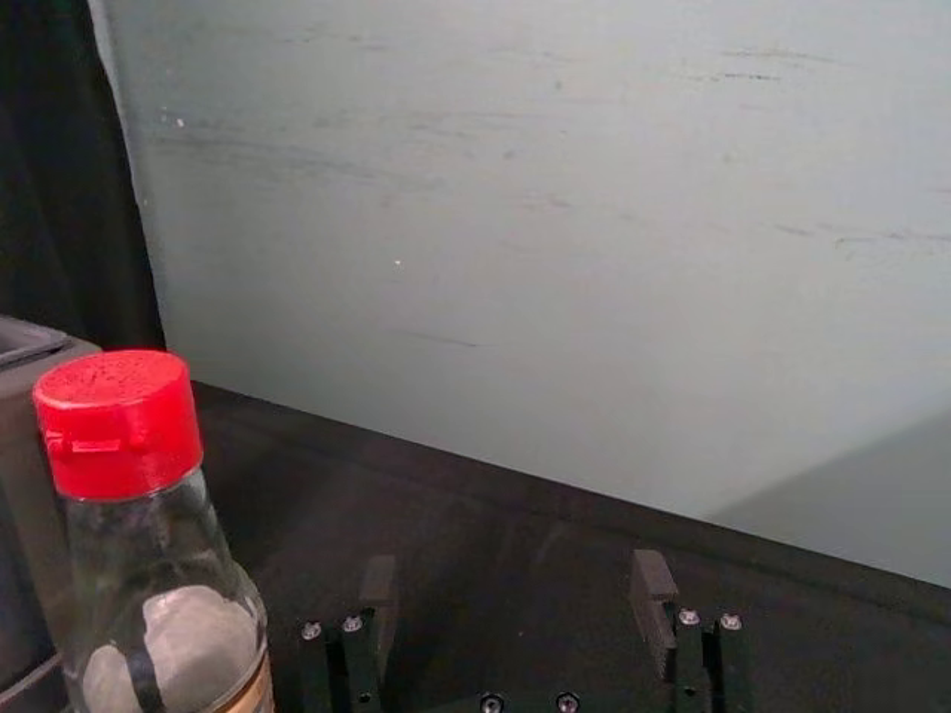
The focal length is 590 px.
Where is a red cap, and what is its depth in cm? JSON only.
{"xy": [113, 409], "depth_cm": 11.3}
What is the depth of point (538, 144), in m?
0.608
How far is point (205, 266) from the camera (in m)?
0.837
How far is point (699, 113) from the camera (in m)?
0.544
